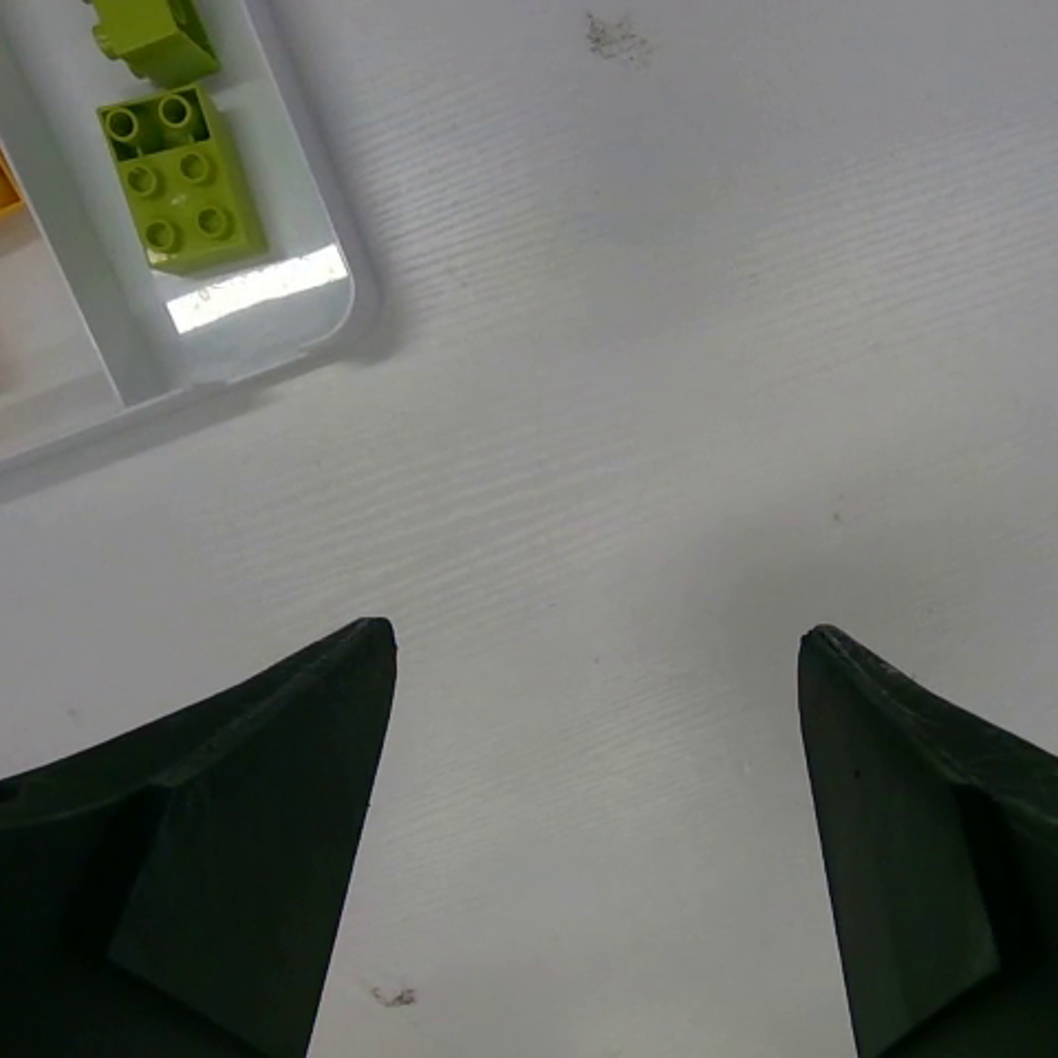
The lime green brick near (173, 148) doesn't move. Which direction in the frame, up or down, does the white compartmented tray near (98, 340) have to travel to reach it?
up
I'm curious, is the lime green brick near (173, 148) wider than 9 centimetres?
no
Tell me which way the lime green brick near (173, 148) should move sideways to be centred in the frame.
right
